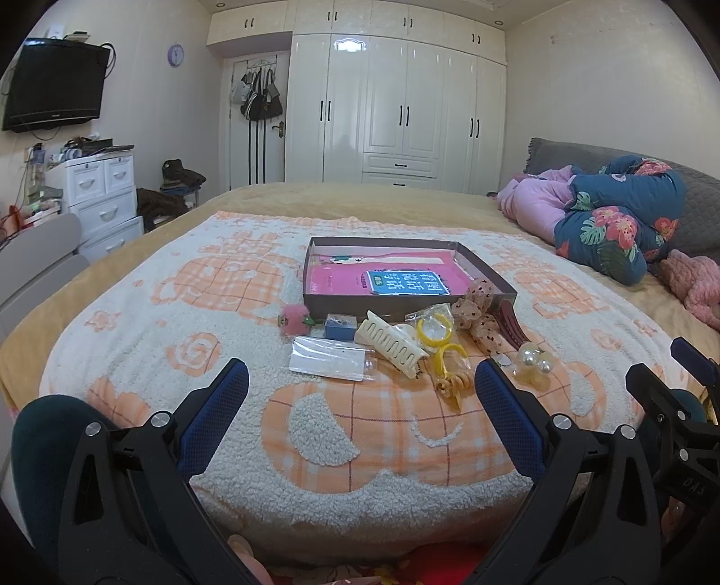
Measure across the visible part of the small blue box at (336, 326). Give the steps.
True span ≈ 3.1 cm
Edges: (324, 325), (356, 329)
Span in pixels = sqrt((356 - 324)^2 + (329 - 325)^2) = 32 px
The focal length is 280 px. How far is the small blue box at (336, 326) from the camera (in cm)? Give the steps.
Distance from the camera = focal length * true span / span in pixels = 280 * 3.1 / 32 = 27.1 cm
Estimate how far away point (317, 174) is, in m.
2.641
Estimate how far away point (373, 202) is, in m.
1.121
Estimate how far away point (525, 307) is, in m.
0.386
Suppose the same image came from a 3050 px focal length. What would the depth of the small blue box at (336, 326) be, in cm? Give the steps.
Distance from the camera = focal length * true span / span in pixels = 3050 * 3.1 / 32 = 295.5 cm
